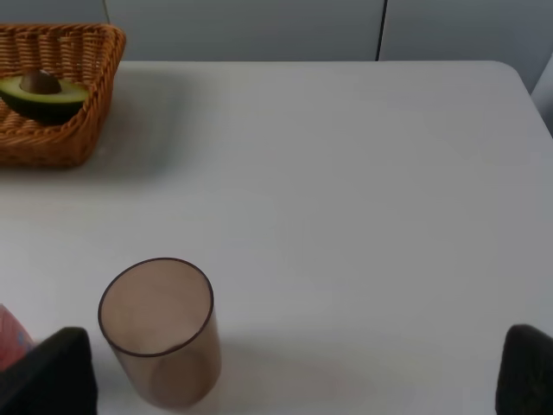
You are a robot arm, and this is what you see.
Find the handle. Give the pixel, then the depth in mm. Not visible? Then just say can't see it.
can't see it
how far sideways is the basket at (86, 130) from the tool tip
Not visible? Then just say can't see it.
left by 178 mm
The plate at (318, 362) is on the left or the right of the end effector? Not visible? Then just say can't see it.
can't see it
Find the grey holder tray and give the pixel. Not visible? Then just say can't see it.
can't see it
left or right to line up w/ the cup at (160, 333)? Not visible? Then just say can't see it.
left
